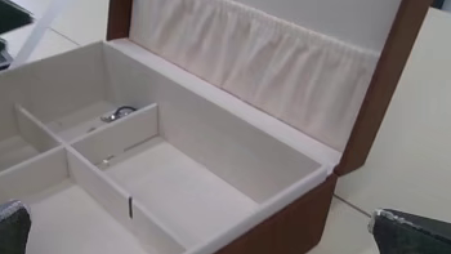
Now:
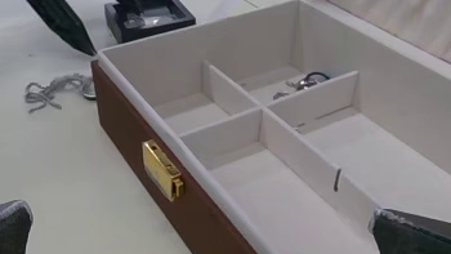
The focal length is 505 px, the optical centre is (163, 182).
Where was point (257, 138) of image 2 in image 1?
[66, 175]
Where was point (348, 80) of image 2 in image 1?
[149, 112]
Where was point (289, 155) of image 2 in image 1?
[92, 188]
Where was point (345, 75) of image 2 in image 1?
[146, 108]
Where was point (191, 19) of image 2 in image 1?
[7, 64]
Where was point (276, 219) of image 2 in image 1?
[78, 251]
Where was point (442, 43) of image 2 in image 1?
[219, 74]
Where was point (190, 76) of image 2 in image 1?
[1, 121]
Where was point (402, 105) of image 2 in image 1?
[193, 131]
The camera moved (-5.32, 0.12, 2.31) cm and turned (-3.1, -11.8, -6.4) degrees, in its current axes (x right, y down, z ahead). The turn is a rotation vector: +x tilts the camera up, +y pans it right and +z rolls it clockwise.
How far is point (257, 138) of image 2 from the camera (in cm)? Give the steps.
Same point in image 1: (66, 175)
Lens distortion: small
Corrected for the turn = (66, 175) rotated by (3.1, 11.8, 6.4) degrees = (174, 143)
Shift in x = 174 - 257 = -83 px
Pixels from centre = 174 - 163 = 11 px
Depth = (focal length * move right - pixels from centre * move ahead) / shift = (505 * (-5.32) - 11 * 2.31) / (-83) = (-2686.6 - 25.41) / (-83) = -2712.01 / (-83) = 32.7 cm
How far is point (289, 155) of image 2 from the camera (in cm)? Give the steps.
Same point in image 1: (92, 188)
Lens distortion: small
Corrected for the turn = (92, 188) rotated by (3.1, 11.8, 6.4) degrees = (198, 159)
Shift in x = 198 - 289 = -91 px
Pixels from centre = 198 - 163 = 35 px
Depth = (focal length * move right - pixels from centre * move ahead) / shift = (505 * (-5.32) - 35 * 2.31) / (-91) = (-2686.6 - 80.85) / (-91) = -2767.45 / (-91) = 30.4 cm
